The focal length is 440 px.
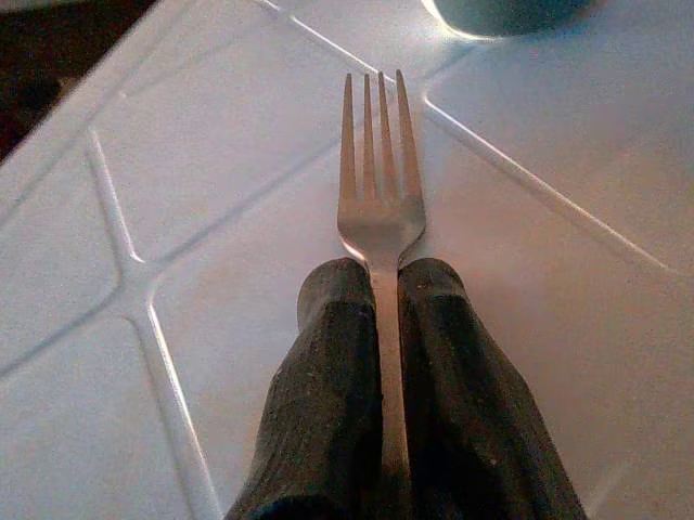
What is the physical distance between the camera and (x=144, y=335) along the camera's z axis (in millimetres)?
118

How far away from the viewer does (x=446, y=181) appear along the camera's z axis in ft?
0.405

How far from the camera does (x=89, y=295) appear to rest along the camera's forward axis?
0.130 metres

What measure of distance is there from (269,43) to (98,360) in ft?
0.482

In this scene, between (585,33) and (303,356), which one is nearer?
(303,356)

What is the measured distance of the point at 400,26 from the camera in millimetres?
172

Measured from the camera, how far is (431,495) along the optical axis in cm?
6.2

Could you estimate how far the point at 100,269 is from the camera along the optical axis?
0.134 m

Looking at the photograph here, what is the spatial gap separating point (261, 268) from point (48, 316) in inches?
2.60

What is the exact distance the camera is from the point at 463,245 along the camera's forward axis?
0.364 ft

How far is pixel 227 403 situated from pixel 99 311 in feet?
0.180

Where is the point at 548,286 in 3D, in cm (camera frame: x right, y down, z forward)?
(4.7, 0.7, 10.2)

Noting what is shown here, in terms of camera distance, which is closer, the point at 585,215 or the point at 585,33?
the point at 585,215

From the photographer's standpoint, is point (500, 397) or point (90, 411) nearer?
point (500, 397)

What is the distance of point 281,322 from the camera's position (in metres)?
0.107

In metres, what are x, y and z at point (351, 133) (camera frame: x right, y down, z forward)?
(0.001, -0.039, 0.141)

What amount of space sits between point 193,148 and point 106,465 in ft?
0.345
